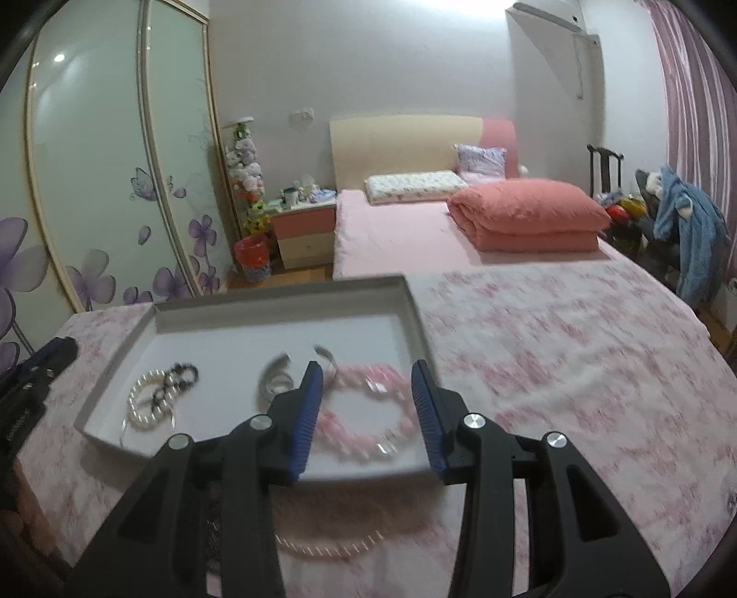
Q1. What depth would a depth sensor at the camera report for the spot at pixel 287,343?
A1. Approximately 26.6 cm

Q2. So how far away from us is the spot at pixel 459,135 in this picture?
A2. Approximately 179.8 cm

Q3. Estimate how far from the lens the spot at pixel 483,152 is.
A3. Approximately 179.2 cm

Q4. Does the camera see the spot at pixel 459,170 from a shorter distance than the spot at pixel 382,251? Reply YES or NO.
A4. NO

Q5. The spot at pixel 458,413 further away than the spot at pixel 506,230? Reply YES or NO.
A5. NO

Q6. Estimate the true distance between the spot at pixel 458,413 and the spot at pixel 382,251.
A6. Approximately 108.5 cm

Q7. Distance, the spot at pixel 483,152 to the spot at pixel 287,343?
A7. Approximately 213.9 cm

